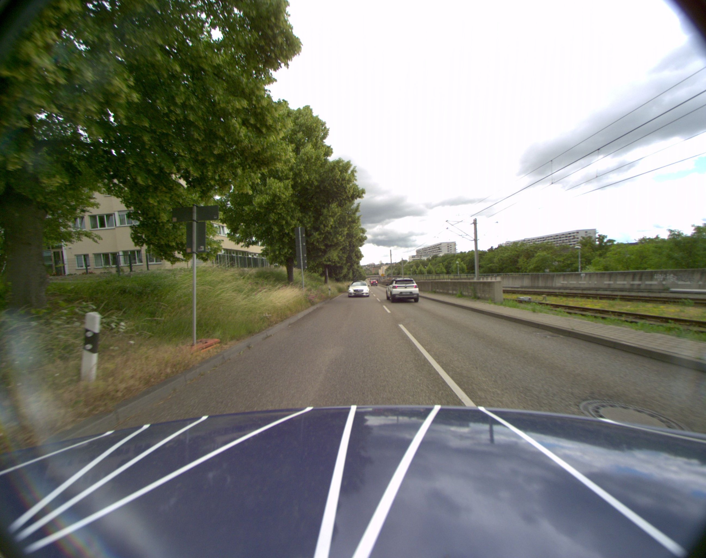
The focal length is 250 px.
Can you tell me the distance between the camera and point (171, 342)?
532 centimetres

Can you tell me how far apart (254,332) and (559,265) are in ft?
240

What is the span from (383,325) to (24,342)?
8.01 m

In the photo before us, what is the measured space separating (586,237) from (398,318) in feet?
258

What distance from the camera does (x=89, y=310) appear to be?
21.2ft

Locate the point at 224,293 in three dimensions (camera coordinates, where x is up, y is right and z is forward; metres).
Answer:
(-0.47, -5.29, 10.12)

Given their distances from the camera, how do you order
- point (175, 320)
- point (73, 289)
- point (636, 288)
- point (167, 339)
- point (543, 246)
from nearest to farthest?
point (167, 339), point (175, 320), point (73, 289), point (636, 288), point (543, 246)

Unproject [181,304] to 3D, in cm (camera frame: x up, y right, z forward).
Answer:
(-73, -555, 797)

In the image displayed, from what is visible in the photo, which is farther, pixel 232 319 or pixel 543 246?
pixel 543 246

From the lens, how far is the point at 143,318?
7262 mm

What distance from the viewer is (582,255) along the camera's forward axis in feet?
191

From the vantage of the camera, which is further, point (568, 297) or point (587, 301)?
point (568, 297)

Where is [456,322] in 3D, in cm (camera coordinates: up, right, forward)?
(-147, 368, 897)

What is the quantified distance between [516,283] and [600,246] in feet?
179

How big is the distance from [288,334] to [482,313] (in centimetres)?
772

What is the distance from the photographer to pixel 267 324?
8.01 metres

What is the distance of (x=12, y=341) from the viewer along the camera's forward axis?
4065 millimetres

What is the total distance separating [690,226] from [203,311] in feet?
112

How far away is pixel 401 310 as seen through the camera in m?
12.7

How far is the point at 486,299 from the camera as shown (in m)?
13.2

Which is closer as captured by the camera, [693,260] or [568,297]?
[568,297]

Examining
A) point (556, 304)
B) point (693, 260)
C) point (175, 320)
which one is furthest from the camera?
point (693, 260)

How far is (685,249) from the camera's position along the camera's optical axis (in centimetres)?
1922
